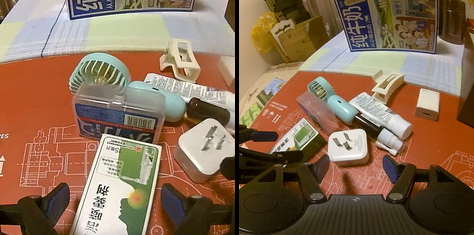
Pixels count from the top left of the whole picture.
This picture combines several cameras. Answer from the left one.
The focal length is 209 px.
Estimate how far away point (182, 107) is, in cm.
21.3
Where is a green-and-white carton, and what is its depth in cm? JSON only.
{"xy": [121, 191], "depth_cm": 16.1}
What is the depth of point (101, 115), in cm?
18.7
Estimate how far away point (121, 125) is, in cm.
19.0
